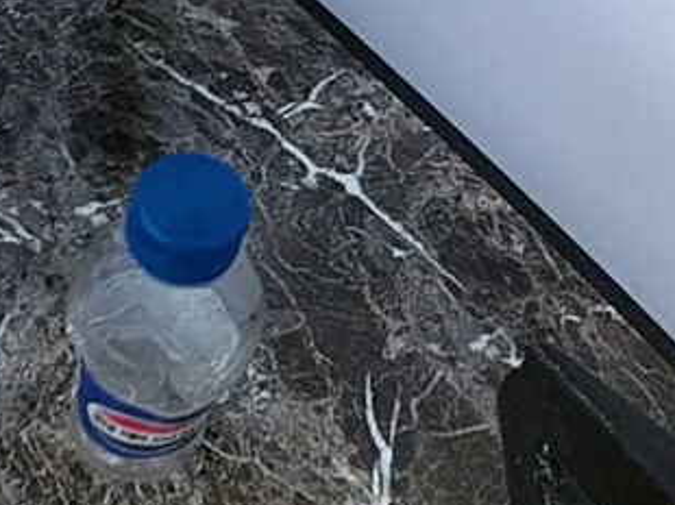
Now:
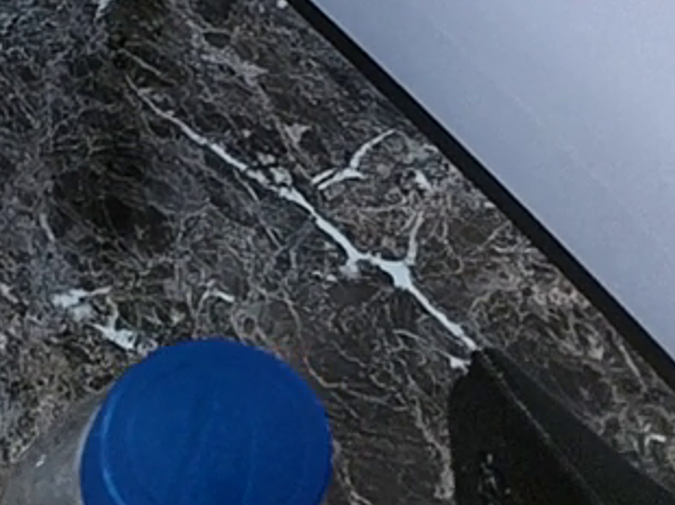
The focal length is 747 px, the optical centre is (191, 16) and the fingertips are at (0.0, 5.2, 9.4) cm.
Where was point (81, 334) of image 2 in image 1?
[99, 235]
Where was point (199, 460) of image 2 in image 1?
[186, 207]
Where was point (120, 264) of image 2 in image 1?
[127, 181]
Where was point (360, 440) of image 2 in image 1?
[320, 312]
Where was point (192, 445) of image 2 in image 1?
[181, 202]
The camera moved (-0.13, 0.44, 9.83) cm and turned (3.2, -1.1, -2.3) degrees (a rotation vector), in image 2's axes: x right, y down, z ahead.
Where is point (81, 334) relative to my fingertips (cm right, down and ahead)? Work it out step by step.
Same point in image 1: (99, 235)
Lens distortion: too large to triangulate
Estimated depth ≈ 31.7 cm
Right of the camera ≈ -5.0 cm
Down from the camera ≈ 14.4 cm
Offset = (right, down, depth) - fingertips = (-5.0, 14.4, 31.7) - (0.0, 5.2, 9.4) = (-5.0, 9.2, 22.3) cm
Between the fingers? no
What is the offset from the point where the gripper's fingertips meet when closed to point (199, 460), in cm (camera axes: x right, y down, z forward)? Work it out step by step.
Same point in image 1: (186, 207)
Lens distortion: too large to triangulate
Estimated depth ≈ 7.7 cm
Right of the camera ≈ 0.1 cm
Down from the camera ≈ 5.2 cm
Offset = (right, down, depth) - fingertips = (0.1, 5.2, 7.7) - (0.0, 5.2, 9.4) = (0.1, 0.0, -1.7) cm
Between the fingers? yes
